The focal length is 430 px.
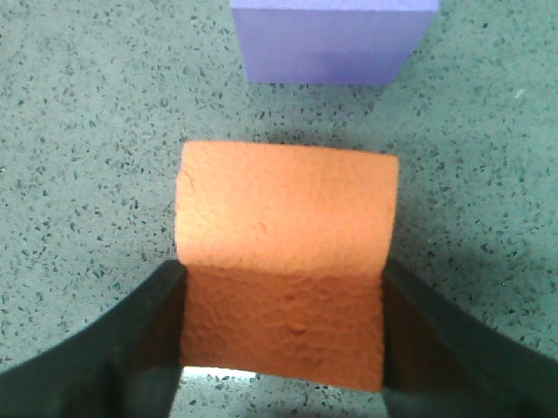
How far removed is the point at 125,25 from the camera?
18.9cm

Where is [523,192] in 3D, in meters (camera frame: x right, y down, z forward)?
(0.099, 0.001, 0.175)

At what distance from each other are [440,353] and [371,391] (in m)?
0.03

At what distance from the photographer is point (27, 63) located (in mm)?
188

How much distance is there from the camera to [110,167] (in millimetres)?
181

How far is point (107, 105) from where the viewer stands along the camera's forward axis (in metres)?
0.18

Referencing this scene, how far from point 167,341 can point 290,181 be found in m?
0.05

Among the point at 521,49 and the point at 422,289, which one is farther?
the point at 521,49

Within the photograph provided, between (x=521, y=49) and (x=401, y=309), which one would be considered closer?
(x=401, y=309)

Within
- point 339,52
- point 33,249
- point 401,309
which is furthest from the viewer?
point 33,249

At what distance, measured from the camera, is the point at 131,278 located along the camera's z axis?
176 mm

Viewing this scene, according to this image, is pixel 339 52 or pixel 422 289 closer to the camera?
pixel 422 289

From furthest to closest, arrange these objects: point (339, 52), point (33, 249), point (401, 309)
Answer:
point (33, 249)
point (339, 52)
point (401, 309)

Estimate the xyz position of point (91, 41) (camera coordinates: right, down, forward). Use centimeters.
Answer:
(-8.2, -6.5, 18.8)

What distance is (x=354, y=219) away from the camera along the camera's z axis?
4.26 inches

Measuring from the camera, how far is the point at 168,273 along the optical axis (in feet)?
0.34

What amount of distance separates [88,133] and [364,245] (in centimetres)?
13.3

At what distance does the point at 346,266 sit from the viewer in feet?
0.35

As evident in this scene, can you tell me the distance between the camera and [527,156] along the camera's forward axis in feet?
0.58

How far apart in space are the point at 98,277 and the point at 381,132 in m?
0.13

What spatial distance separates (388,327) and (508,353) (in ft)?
0.11

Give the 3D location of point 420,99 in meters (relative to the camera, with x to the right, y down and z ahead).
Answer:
(0.059, -0.038, 0.181)
